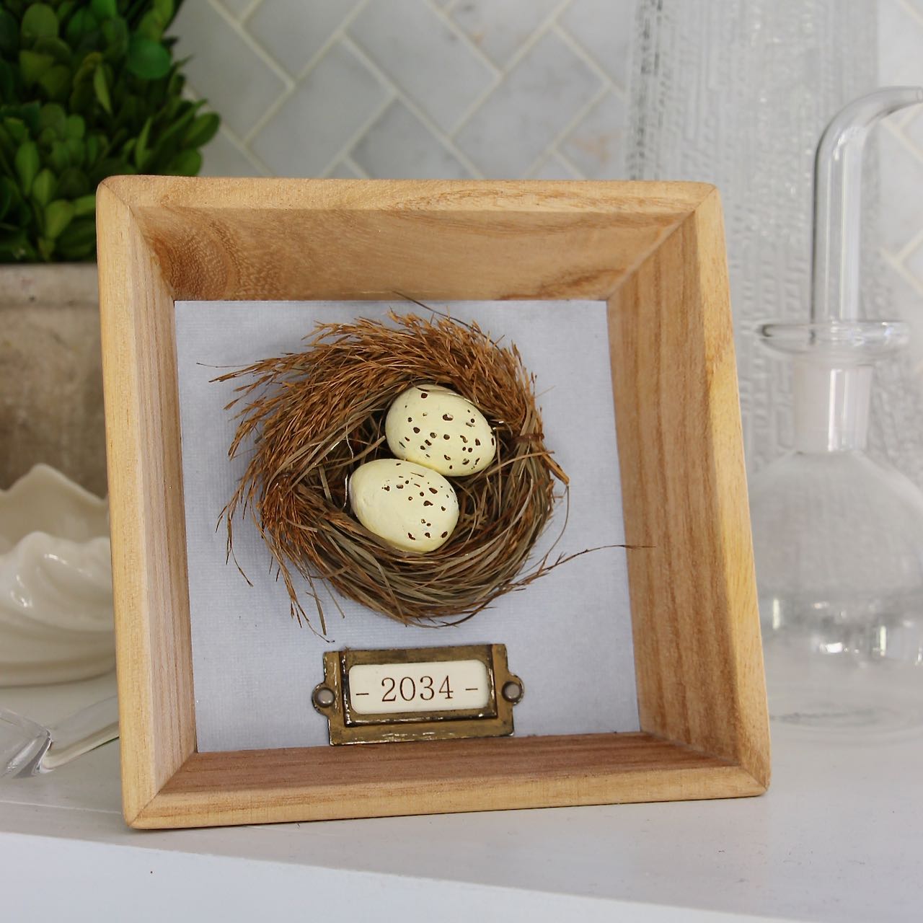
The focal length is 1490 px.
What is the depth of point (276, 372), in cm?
48.2
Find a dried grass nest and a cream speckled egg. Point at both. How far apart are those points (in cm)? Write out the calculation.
Dried grass nest: pixel (348, 434), depth ≈ 47.2 cm
Cream speckled egg: pixel (439, 431), depth ≈ 46.4 cm
Gap across the image ≈ 2.9 cm
Depth gap = 47.2 - 46.4 = 0.8 cm
Straight-line distance = √(gap across the image² + depth gap²) = √(2.9² + 0.8²) = 3.0 cm
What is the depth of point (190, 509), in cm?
48.0
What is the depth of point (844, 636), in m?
0.507
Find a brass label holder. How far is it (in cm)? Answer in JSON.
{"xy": [418, 694], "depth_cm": 47.7}
